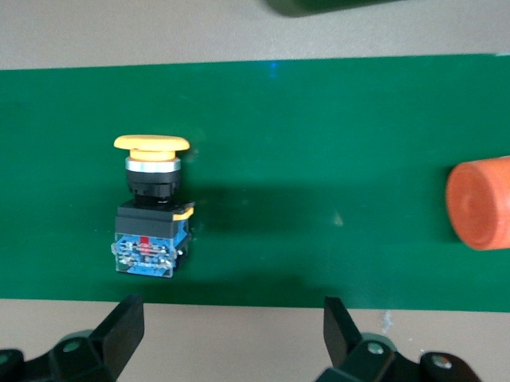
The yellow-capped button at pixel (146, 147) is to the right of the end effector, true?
no
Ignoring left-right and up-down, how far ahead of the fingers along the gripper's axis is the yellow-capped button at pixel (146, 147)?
1.0 centimeters
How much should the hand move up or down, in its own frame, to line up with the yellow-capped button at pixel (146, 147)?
8.3 centimeters up
